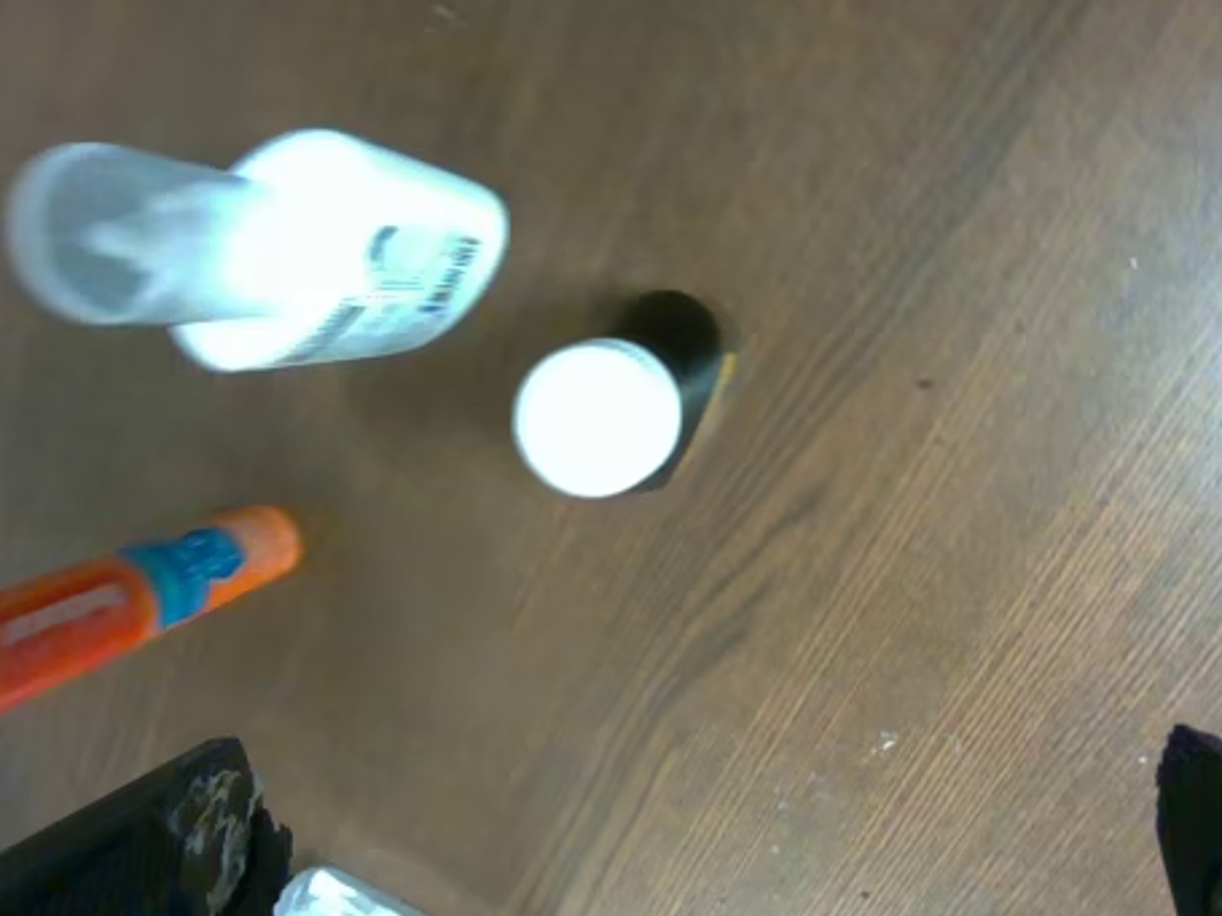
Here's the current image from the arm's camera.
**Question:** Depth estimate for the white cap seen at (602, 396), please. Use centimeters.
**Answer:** About 16.5 centimeters from the camera.

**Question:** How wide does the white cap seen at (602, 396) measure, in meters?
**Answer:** Best guess: 0.032 meters.

